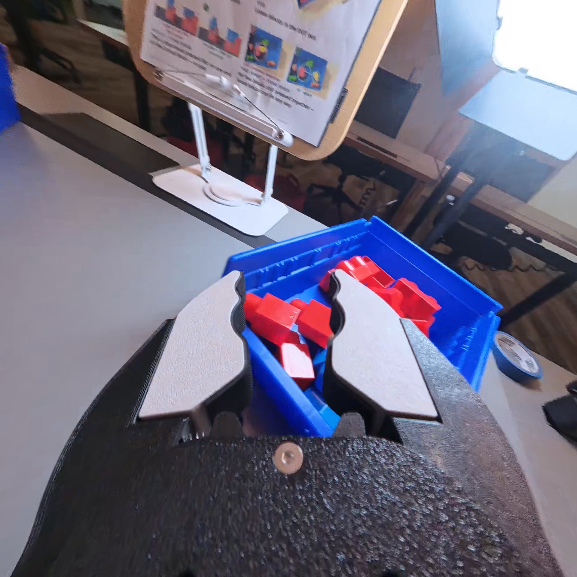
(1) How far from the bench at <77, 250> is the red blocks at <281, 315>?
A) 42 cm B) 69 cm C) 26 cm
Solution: C
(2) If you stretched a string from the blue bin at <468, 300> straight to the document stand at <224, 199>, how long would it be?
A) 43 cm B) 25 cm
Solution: A
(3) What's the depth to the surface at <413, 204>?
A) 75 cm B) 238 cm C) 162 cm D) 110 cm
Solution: B
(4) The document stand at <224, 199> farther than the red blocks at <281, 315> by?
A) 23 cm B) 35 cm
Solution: A
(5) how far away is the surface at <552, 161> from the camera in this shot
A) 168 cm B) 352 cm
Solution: A
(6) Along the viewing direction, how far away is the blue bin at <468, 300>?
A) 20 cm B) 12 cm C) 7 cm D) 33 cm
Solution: D
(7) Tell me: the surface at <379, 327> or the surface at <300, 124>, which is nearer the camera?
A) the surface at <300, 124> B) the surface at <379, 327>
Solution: B
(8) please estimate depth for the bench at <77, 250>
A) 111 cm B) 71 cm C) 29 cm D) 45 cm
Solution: C
